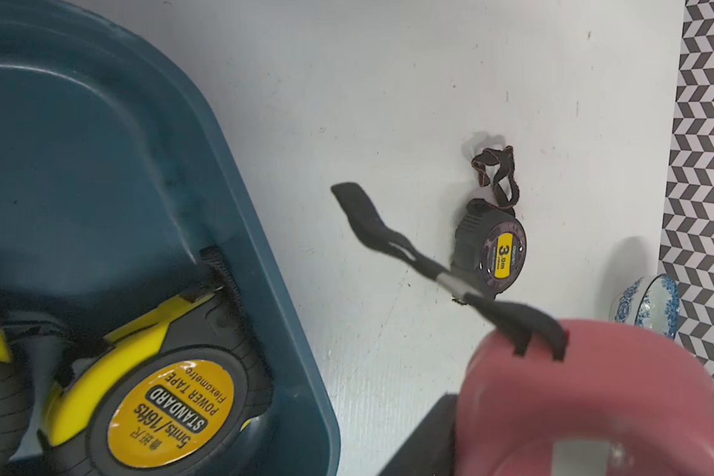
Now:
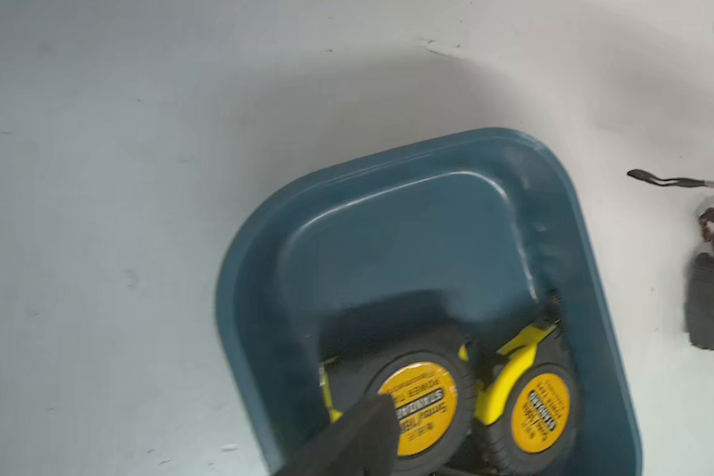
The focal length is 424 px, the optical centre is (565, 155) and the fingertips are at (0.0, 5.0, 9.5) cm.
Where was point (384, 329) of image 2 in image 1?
out of view
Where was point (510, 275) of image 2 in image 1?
[147, 225]
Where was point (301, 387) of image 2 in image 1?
out of view
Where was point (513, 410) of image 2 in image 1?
[112, 418]
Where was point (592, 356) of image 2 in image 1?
[272, 332]
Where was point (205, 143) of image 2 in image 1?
out of view
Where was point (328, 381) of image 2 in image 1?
out of view
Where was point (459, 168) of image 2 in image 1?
[9, 59]
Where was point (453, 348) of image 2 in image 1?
out of view
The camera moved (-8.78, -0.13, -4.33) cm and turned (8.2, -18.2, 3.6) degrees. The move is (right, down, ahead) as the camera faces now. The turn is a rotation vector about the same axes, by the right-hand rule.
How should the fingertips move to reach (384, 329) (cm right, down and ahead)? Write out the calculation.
Match in image 1: out of view, so can't triangulate
Estimated depth ≈ 24.7 cm
Right of the camera ≈ -10.7 cm
Down from the camera ≈ 9.5 cm
Offset = (right, down, depth) − fingertips = (-10.7, 9.5, 24.7) − (0.0, 5.0, 9.5) = (-10.7, 4.5, 15.2) cm
If I closed now, would that point be between the fingertips? no
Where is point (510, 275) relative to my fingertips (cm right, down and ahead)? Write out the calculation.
Match in image 1: (147, 225)
Lens distortion: small
Corrected for the turn = (147, 225) rotated by (-8.2, 18.2, -3.6) degrees = (352, 286)
Shift in x = 352 − 510 = -158 px
Pixels from centre = 352 − 565 = -213 px
Depth = (focal length × move right − pixels from centre × move ahead) ÷ shift = (424 × (-8.78) − (-213) × (-4.33)) ÷ (-158) = (-3722.72 − 922.29) ÷ (-158) = -4645.01 ÷ (-158) = 29.4 cm
Right of the camera ≈ -3.9 cm
Down from the camera ≈ 7.8 cm
Offset = (right, down, depth) − fingertips = (-3.9, 7.8, 29.4) − (0.0, 5.0, 9.5) = (-3.9, 2.8, 19.9) cm
If I closed now, would that point be between the fingertips? no
